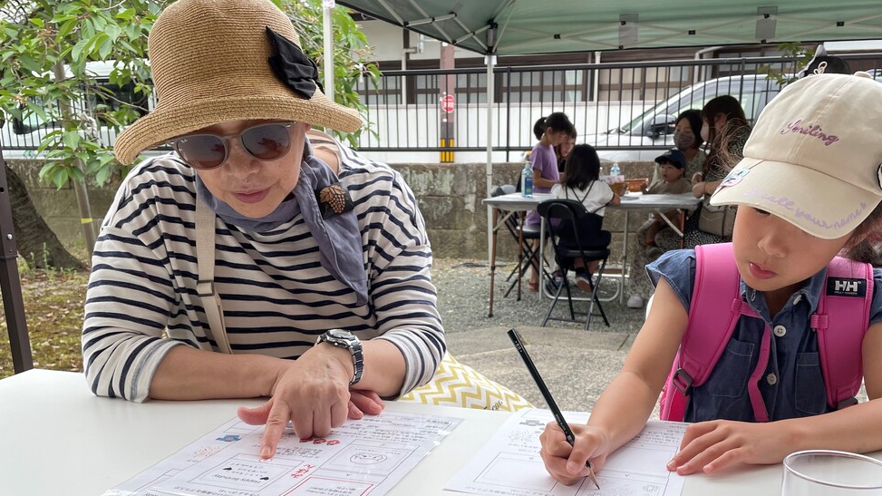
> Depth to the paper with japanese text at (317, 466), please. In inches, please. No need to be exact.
Approximately 46 in
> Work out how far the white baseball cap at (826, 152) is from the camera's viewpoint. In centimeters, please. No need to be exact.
Approximately 123 cm
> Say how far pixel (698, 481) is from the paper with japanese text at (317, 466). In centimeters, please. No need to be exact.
Approximately 39 cm
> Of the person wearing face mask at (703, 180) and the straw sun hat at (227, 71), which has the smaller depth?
The straw sun hat
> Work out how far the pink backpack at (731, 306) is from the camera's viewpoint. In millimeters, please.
Approximately 1396 mm
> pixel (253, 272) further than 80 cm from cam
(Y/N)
Y
